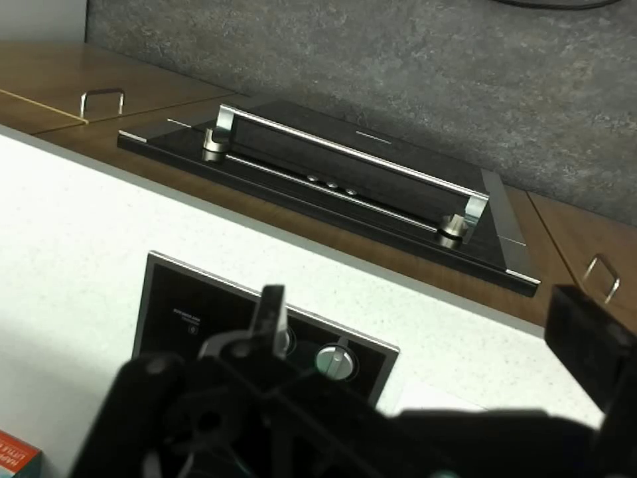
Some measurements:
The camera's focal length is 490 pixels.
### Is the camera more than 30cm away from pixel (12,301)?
yes

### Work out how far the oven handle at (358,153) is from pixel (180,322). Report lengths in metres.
About 0.370m apart.

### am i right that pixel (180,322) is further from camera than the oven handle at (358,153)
no

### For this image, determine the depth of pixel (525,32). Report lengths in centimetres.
Depth: 115.9cm.

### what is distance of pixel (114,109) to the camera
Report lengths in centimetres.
83.5cm or so.

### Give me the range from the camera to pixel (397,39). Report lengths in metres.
Pixel (397,39) sits about 1.240m away.

